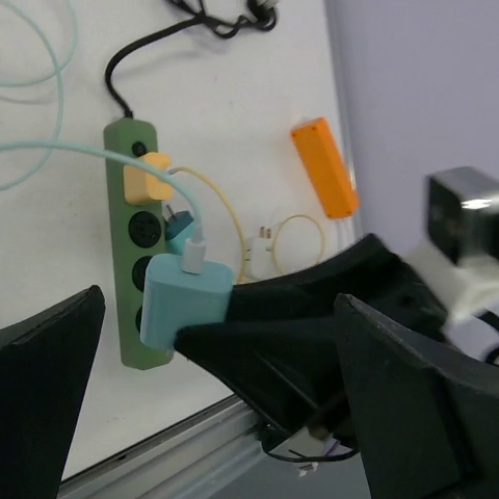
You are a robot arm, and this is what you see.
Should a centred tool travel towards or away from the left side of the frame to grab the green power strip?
towards
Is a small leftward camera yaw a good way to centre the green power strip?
yes
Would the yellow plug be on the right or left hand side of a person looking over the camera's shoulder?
left
